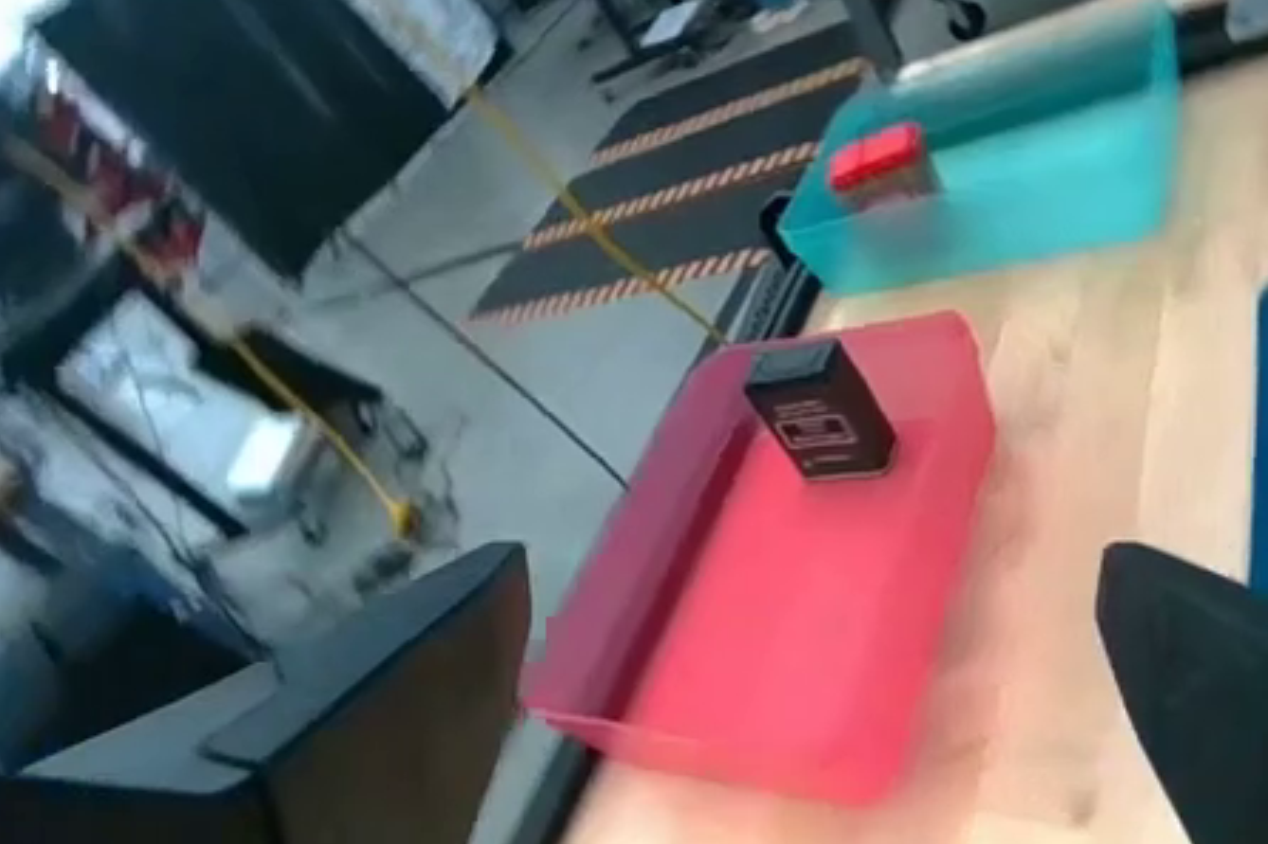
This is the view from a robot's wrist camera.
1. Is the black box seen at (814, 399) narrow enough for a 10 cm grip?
yep
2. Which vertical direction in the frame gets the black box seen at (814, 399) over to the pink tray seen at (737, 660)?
down
